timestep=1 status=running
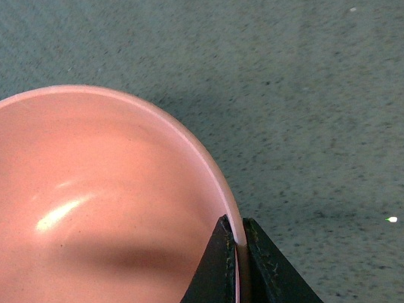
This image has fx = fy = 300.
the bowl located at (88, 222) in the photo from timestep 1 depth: 14 cm
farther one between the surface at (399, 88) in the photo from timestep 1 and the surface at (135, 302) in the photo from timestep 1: the surface at (399, 88) in the photo from timestep 1
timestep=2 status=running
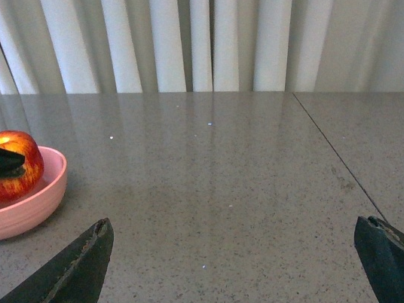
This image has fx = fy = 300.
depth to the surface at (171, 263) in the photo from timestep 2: 27 cm
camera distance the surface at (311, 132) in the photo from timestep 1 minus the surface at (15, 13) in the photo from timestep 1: -14 cm
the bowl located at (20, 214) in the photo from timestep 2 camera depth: 26 cm
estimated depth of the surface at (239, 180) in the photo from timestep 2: 39 cm
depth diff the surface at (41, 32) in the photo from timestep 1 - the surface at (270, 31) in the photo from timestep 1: 7 cm
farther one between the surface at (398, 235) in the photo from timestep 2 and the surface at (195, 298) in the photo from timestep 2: the surface at (195, 298) in the photo from timestep 2
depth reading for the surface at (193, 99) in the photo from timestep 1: 25 cm
